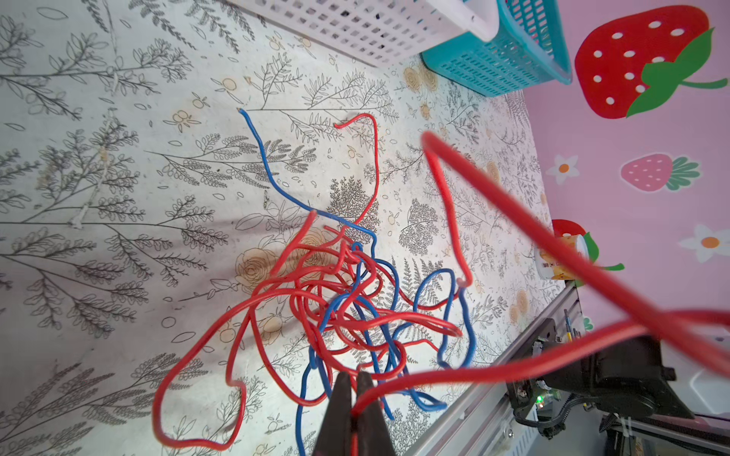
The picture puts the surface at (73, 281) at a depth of twelve centimetres.
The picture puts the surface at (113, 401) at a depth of twelve centimetres.
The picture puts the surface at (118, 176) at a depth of fourteen centimetres.
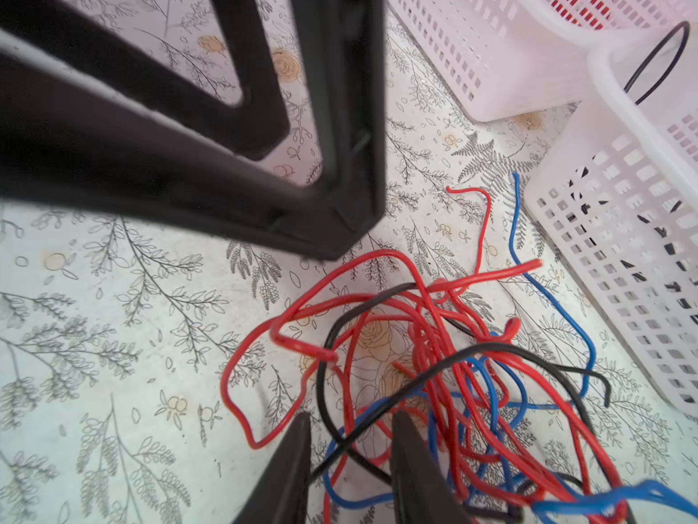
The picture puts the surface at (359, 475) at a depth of fifteen centimetres.
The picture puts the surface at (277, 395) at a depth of sixteen centimetres.
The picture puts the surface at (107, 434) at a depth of fourteen centimetres.
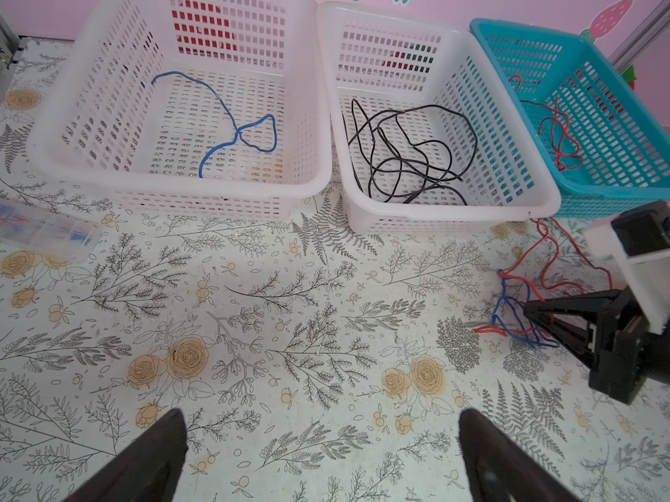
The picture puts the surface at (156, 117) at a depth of forty centimetres.
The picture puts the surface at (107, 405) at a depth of twenty-five centimetres.
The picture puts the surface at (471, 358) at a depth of thirty-four centimetres.
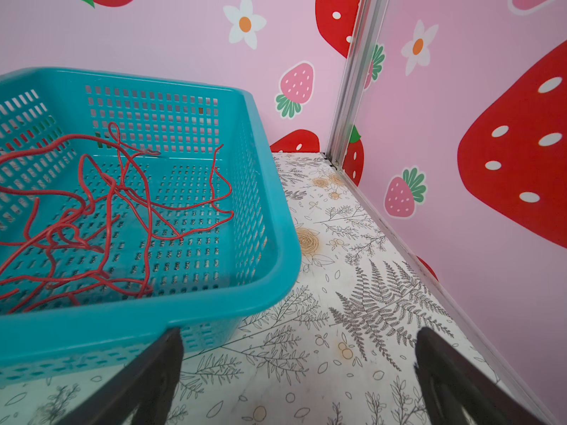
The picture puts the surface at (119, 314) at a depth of ten centimetres.
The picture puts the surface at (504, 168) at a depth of twenty-three centimetres.
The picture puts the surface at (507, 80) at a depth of twenty-two centimetres.
